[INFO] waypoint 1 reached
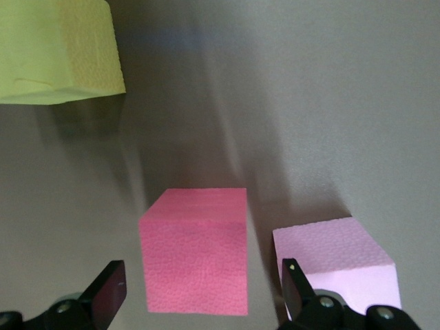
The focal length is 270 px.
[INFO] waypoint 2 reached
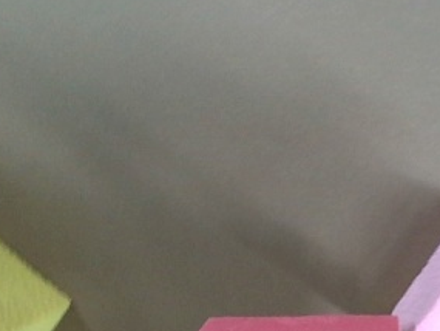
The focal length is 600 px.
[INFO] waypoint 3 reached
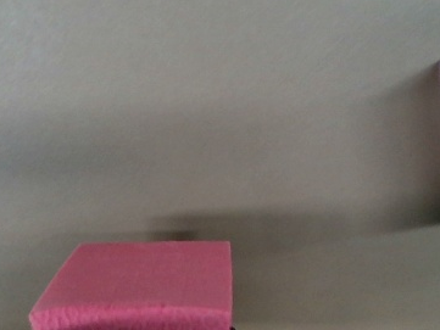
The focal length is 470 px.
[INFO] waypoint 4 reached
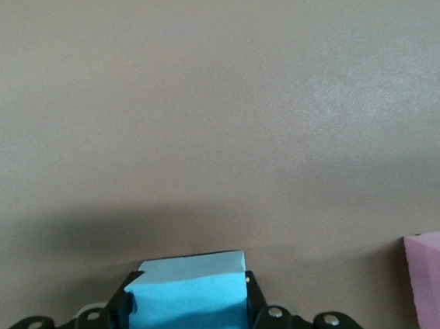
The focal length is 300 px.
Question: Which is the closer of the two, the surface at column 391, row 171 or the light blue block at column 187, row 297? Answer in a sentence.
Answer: The nearer to the camera, of the surface at column 391, row 171 and the light blue block at column 187, row 297, is the light blue block at column 187, row 297.

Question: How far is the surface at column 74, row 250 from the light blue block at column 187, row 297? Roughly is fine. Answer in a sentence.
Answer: A string stretched from the surface at column 74, row 250 to the light blue block at column 187, row 297 would measure 112 mm.

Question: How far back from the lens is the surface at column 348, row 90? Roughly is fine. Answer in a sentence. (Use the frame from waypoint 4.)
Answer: The surface at column 348, row 90 has a depth from the camera of 190 mm.

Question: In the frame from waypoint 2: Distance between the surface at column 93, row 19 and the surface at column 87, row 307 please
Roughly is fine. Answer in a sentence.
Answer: The surface at column 93, row 19 and the surface at column 87, row 307 are 126 mm apart.

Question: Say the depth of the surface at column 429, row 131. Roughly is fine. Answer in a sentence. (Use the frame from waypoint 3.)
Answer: The camera is separated from the surface at column 429, row 131 by 205 mm.

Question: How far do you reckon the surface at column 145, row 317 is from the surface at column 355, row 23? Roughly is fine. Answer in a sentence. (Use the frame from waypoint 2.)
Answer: The distance of the surface at column 145, row 317 from the surface at column 355, row 23 is about 156 mm.

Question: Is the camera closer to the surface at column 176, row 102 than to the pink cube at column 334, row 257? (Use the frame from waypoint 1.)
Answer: nope

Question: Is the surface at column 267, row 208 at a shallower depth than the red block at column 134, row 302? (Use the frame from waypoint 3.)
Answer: nope

